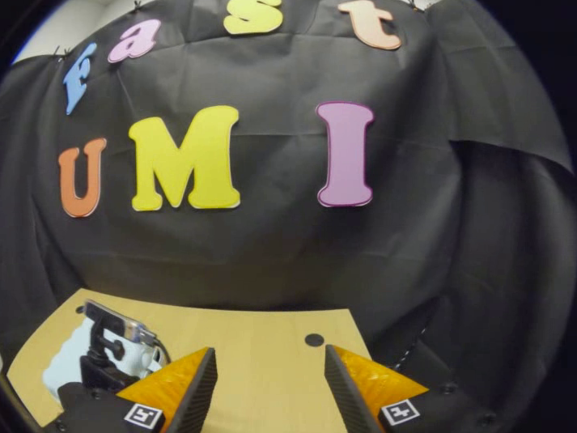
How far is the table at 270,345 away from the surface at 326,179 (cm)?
about 54.4 centimetres
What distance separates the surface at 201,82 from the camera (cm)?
about 63.3 centimetres
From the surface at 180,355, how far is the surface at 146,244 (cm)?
about 41.9 centimetres
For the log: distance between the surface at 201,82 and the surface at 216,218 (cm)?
about 48.0 centimetres
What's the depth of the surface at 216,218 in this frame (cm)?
about 69.9 centimetres
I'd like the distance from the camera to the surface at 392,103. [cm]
about 66.9 centimetres
